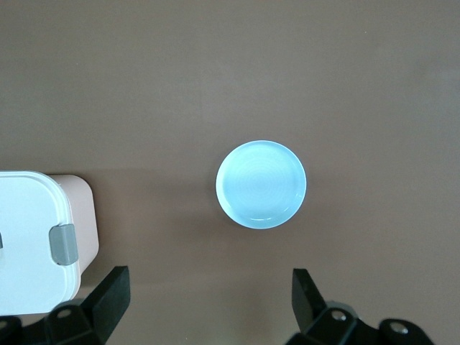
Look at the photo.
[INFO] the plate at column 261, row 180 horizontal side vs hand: right
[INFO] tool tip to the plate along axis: 42 centimeters
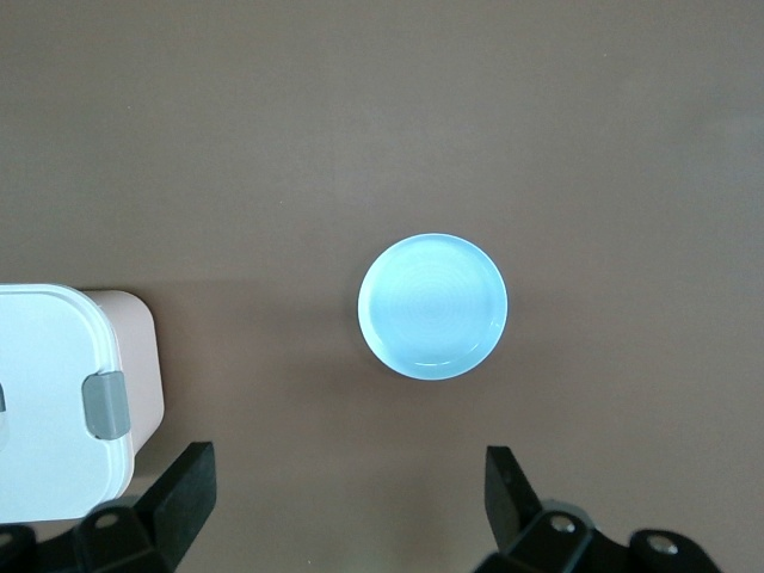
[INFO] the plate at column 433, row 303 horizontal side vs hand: right
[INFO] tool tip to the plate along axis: 42 centimeters
